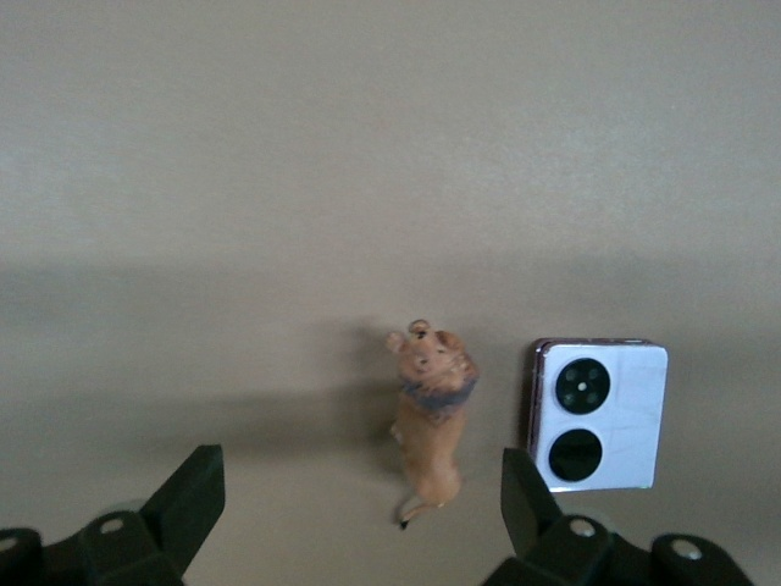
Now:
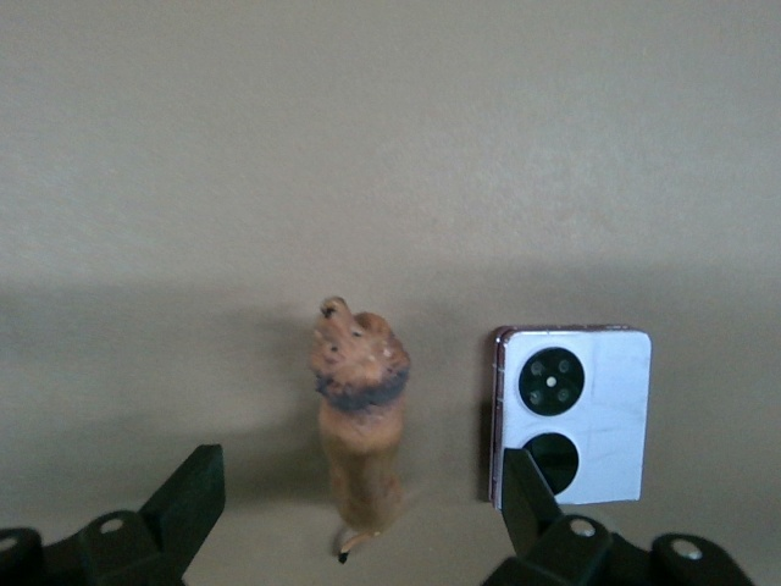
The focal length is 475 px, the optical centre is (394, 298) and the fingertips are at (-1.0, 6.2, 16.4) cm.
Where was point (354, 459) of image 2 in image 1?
[427, 446]
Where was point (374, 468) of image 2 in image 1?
[442, 452]
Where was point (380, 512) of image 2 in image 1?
[444, 488]
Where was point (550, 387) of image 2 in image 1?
[581, 391]
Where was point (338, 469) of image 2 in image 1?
[412, 451]
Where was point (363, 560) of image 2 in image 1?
[422, 529]
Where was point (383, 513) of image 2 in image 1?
[447, 490]
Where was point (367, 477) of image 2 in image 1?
[436, 460]
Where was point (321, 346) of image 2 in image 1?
[411, 357]
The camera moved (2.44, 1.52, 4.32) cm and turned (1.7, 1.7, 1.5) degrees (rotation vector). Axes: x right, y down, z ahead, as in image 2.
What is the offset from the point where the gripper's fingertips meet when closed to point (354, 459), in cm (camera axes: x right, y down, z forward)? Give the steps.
In image 1: (427, 446)
Lens distortion: small
Without the rotation = (427, 446) rotated by (-1.7, -1.7, -1.5) degrees = (417, 461)
Disparity in x = 417 - 354 = 63 px
Pixels from centre = 417 - 394 = 23 px
Depth = (focal length * move right - pixels from centre * move ahead) / disparity = (475 * 2.44 - 23 * 4.32) / 63 = (1159 - 99.36) / 63 = 1059.64 / 63 = 16.8 cm
Right of the camera = (x - centre x) * depth / focal length = (354 - 394) * 16.8 / 475 = -1.4 cm
Down from the camera = (y - centre y) * depth / focal length = (459 - 298) * 16.8 / 475 = 5.7 cm
From the fingertips = (right, down, depth) - fingertips = (-1.4, 5.7, 16.8) - (-1.0, 6.2, 16.4) = (-0.4, -0.5, 0.4) cm
Would the fingertips close on that exact spot? yes
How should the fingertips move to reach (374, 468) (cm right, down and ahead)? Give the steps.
In image 1: (442, 452)
Lens distortion: small
Without the rotation = (442, 452) rotated by (-1.7, -1.7, -1.5) degrees = (432, 466)
Disparity in x = 432 - 374 = 58 px
Pixels from centre = 432 - 394 = 38 px
Depth = (focal length * move right - pixels from centre * move ahead) / disparity = (475 * 2.44 - 38 * 4.32) / 58 = (1159 - 164.16) / 58 = 994.84 / 58 = 17.2 cm
Right of the camera = (x - centre x) * depth / focal length = (374 - 394) * 17.2 / 475 = -0.7 cm
Down from the camera = (y - centre y) * depth / focal length = (468 - 298) * 17.2 / 475 = 6.2 cm
From the fingertips = (right, down, depth) - fingertips = (-0.7, 6.2, 17.2) - (-1.0, 6.2, 16.4) = (0.3, 0.0, 0.8) cm
Would the fingertips close on that exact spot? maybe
